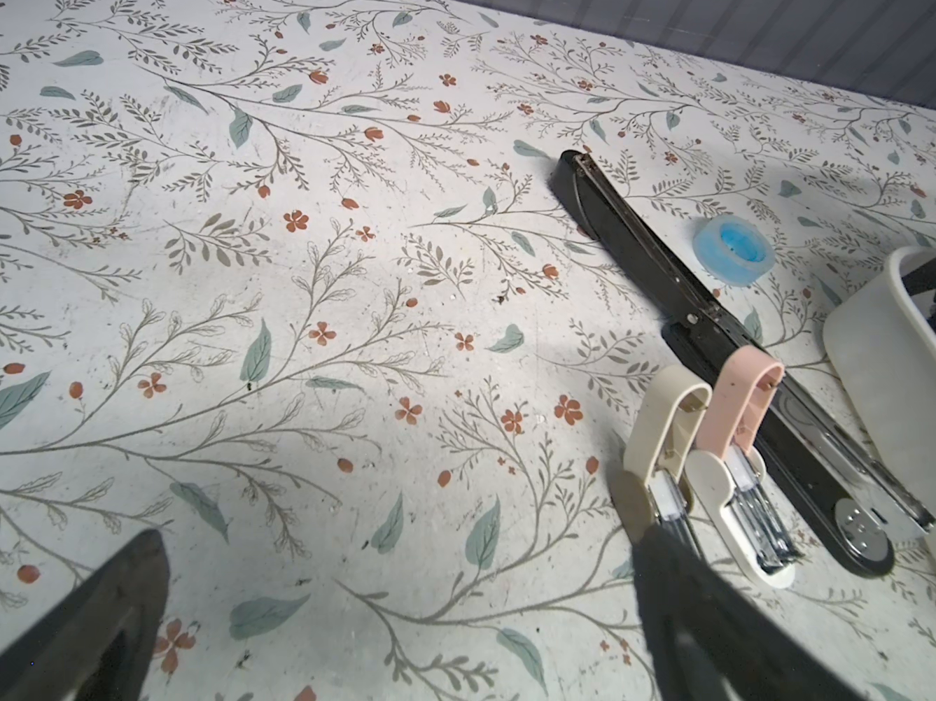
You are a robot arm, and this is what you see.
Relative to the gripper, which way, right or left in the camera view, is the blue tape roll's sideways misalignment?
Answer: Right.
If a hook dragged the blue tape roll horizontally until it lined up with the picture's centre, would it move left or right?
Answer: Left.
